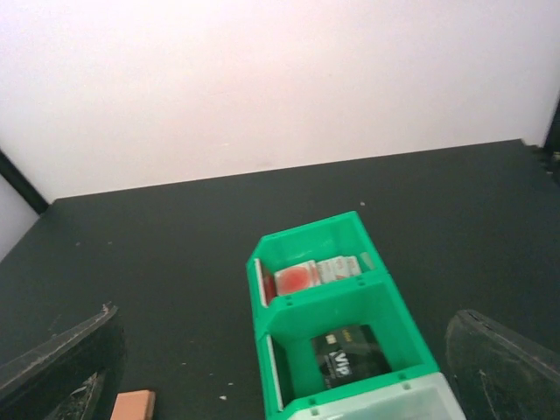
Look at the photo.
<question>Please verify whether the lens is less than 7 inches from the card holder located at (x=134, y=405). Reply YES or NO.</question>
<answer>NO</answer>
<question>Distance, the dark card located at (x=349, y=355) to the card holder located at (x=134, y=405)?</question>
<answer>10.8 inches</answer>
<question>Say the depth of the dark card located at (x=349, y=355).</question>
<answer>16.2 inches</answer>
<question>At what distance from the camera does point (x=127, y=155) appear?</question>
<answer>31.3 inches</answer>
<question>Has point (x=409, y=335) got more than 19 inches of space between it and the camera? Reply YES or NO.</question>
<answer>NO</answer>
